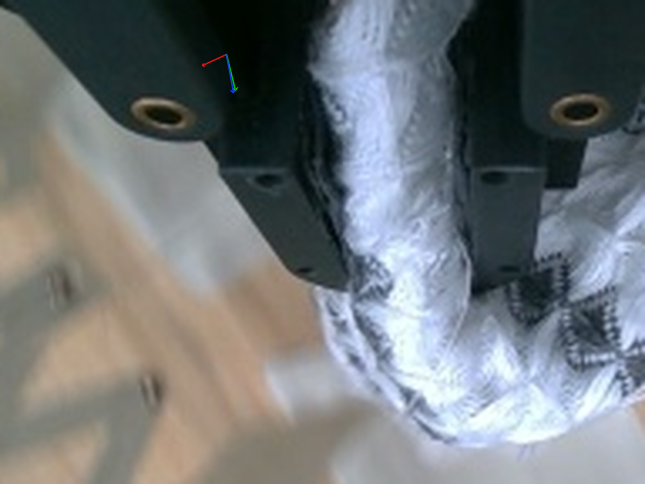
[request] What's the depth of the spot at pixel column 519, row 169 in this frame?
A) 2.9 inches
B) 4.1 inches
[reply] A
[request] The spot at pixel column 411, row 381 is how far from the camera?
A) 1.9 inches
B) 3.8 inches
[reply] B
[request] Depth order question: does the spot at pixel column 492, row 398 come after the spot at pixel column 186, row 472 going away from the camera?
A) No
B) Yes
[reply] A
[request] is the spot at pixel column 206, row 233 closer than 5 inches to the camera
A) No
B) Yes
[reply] A
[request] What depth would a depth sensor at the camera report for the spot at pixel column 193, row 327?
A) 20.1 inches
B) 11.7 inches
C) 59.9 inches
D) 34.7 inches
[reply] B
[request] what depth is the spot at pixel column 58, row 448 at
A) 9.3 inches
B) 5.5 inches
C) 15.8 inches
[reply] C
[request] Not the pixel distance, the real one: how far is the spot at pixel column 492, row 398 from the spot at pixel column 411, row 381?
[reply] 0.5 inches
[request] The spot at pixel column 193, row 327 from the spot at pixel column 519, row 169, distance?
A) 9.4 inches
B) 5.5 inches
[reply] A
